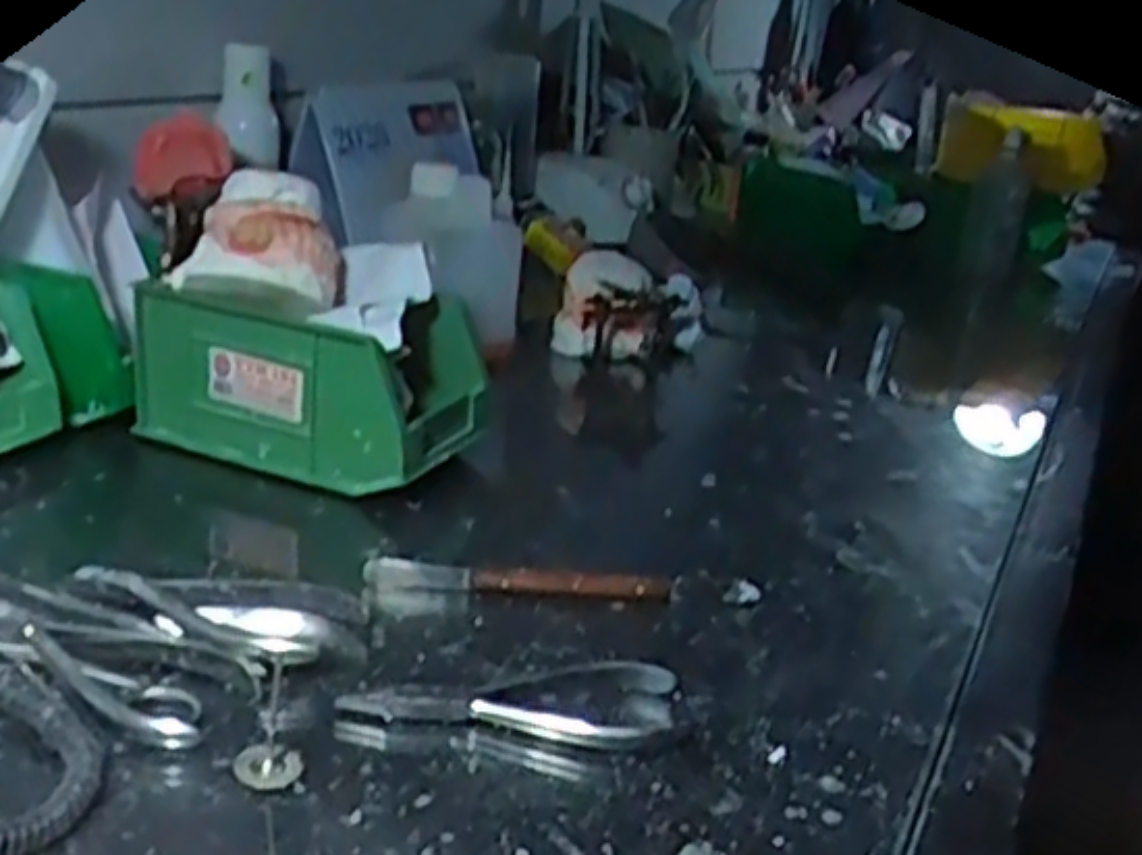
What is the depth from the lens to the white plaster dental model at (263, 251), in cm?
63.6
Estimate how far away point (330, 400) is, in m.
0.621
